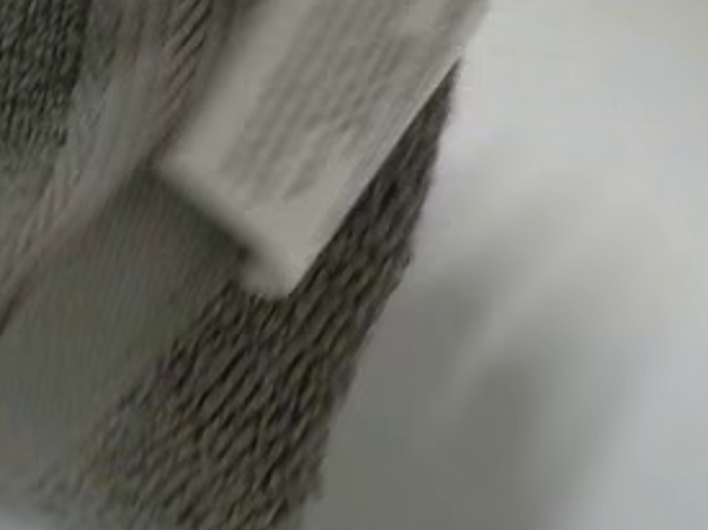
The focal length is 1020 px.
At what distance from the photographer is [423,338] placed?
0.325 m

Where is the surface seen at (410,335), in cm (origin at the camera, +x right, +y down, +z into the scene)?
(1.7, 2.1, 32.3)

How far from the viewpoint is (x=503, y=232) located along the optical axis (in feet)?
1.210

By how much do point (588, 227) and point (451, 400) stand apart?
0.349 ft

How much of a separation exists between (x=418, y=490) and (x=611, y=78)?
0.797ft

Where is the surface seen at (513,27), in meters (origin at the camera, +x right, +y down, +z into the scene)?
(0.074, -0.110, 0.463)

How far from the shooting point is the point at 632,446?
31.6 centimetres

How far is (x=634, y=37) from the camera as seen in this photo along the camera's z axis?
0.489 metres

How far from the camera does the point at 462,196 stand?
37.6cm

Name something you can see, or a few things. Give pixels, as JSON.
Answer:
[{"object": "white label", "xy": [343, 50]}]

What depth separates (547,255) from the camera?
366mm

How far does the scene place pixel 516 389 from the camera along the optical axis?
0.321 metres

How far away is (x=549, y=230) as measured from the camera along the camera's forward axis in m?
0.376
